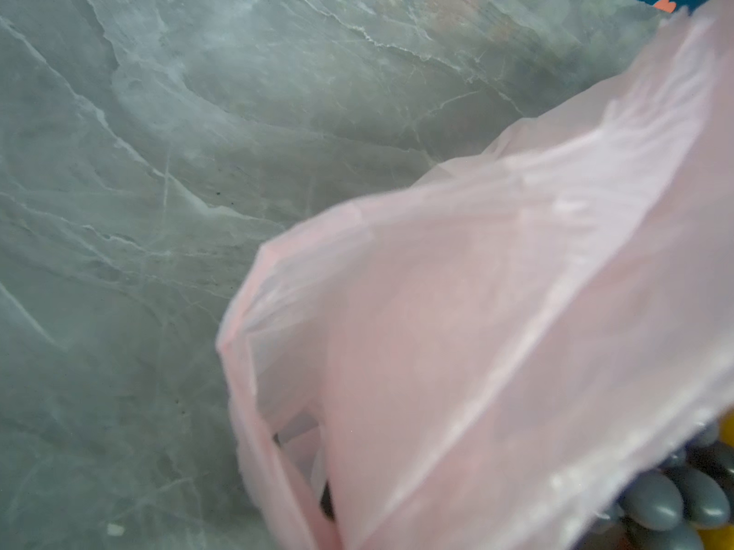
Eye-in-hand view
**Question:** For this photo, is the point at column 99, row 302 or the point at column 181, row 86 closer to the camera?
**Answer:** The point at column 99, row 302 is nearer the lens.

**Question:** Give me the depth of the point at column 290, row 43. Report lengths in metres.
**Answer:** Maybe 0.191 m.

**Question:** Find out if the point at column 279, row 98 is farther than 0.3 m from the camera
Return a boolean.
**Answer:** False

